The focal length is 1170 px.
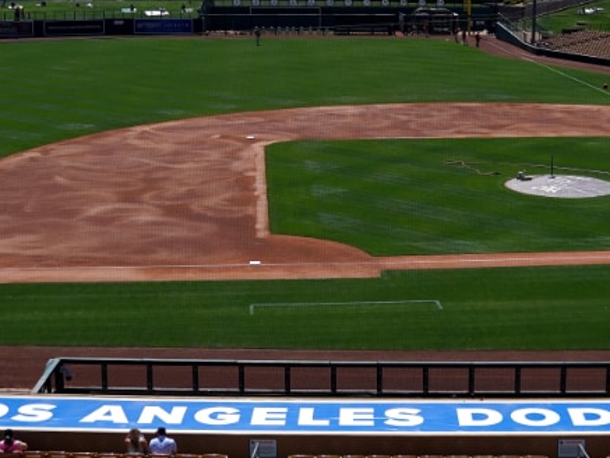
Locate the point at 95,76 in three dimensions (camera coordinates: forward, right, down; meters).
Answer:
(73.72, -13.01, -9.56)

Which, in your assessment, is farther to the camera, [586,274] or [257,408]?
[586,274]

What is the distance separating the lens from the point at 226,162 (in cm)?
4791

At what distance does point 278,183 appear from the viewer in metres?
43.8

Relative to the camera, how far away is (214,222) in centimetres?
3845

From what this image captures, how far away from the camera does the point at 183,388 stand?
24.7 metres

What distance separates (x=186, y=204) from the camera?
134 feet

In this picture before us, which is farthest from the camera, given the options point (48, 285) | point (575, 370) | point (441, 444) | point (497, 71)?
point (497, 71)

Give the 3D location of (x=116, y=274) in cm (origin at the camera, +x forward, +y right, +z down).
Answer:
(3301, -521, 125)

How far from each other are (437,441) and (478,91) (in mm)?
51719

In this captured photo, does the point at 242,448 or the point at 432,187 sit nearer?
the point at 242,448

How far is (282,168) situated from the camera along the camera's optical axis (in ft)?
153

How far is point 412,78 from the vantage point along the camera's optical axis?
7364 cm

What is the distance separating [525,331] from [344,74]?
162 ft

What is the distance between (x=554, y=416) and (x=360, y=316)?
1106 cm

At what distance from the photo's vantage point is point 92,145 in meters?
51.4

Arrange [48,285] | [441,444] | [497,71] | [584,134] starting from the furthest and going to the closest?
[497,71]
[584,134]
[48,285]
[441,444]

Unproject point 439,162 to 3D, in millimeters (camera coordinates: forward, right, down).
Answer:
(47119, 5454, -2692)

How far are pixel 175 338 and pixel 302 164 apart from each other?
20272 millimetres

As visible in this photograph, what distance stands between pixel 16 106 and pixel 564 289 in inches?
1505

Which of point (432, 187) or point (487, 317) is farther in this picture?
point (432, 187)

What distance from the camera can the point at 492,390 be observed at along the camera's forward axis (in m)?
24.0

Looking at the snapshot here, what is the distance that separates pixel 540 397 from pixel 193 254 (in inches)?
588
